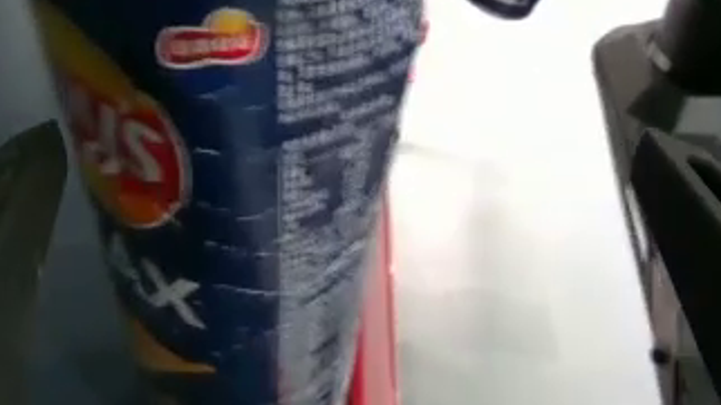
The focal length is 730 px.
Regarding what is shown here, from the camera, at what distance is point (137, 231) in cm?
14.4

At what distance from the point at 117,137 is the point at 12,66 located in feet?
0.921

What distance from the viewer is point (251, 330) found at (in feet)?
0.542

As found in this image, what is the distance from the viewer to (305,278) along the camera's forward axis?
0.159 m

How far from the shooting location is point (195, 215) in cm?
13.6

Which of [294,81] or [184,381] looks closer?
[294,81]

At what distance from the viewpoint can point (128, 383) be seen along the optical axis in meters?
0.255

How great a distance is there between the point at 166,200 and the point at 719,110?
445 mm

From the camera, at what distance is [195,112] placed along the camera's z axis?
0.387 ft

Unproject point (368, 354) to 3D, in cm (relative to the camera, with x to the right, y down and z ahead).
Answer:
(0.2, 5.6, 27.2)

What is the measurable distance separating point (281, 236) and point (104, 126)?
0.133ft

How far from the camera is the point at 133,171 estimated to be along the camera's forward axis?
0.428 ft

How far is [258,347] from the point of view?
170mm

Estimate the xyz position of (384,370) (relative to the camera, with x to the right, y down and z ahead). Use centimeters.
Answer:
(0.8, 6.1, 27.2)

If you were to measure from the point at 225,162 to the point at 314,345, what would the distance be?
0.230ft
